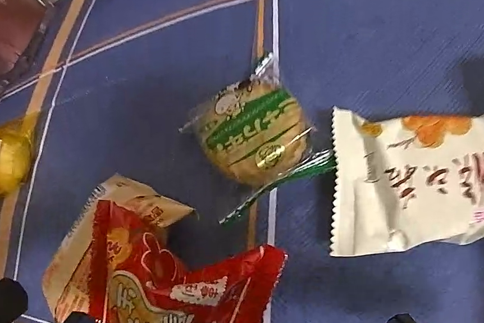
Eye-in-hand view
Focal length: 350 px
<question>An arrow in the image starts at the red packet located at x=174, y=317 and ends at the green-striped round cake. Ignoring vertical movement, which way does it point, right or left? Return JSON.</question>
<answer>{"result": "right"}</answer>
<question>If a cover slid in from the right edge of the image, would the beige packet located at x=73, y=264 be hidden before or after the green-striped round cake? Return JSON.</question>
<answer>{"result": "after"}</answer>
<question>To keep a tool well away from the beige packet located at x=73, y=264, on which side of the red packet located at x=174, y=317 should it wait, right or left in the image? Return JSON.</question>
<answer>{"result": "right"}</answer>
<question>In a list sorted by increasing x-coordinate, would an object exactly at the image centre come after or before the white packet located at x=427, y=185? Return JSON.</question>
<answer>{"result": "before"}</answer>
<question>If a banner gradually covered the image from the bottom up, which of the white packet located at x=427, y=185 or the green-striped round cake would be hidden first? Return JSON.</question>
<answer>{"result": "the white packet"}</answer>
